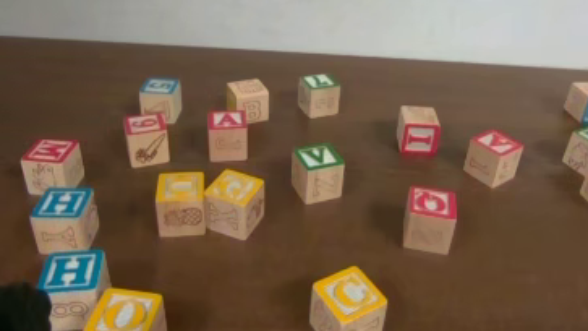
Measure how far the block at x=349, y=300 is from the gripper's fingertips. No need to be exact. 8in
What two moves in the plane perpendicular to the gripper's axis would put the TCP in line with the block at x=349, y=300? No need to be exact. right: 1in / down: 5in
